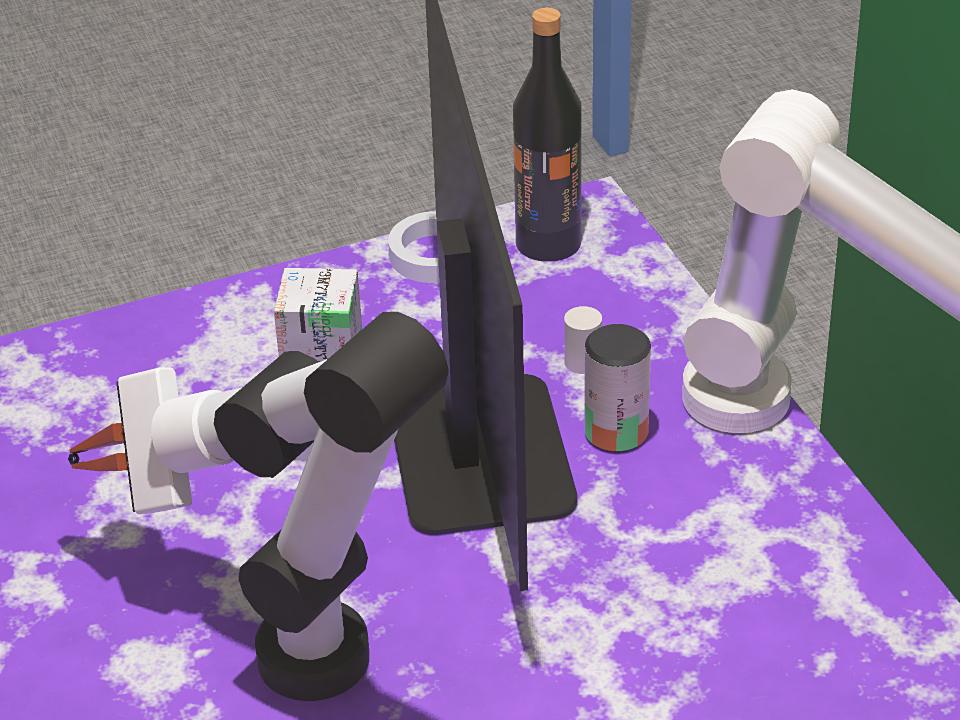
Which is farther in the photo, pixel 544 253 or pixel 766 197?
pixel 544 253

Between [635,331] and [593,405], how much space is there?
86mm

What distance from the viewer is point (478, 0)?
4.329 metres

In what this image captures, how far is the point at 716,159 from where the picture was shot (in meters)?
3.871

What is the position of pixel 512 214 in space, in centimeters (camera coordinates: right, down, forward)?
(3.8, -17.1, 253.7)

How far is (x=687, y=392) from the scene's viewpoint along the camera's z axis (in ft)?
7.338

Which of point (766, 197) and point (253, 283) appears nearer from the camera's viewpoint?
point (766, 197)

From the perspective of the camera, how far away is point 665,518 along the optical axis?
213.3 centimetres

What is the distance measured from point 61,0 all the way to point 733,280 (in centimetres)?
258.2

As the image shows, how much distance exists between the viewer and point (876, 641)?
199.9 cm

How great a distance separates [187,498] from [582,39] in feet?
7.856

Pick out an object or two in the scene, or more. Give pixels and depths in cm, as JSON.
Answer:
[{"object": "monitor", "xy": [478, 357], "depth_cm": 207.6}, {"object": "cylinder", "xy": [577, 334], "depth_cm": 227.5}]

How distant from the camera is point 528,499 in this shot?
2145mm

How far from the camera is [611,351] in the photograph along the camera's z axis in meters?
2.144

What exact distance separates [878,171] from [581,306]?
563mm

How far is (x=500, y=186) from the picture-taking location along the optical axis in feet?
12.550

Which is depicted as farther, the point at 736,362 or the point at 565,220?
the point at 565,220

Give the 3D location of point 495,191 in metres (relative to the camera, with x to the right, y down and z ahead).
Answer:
(0.027, -0.298, 3.814)
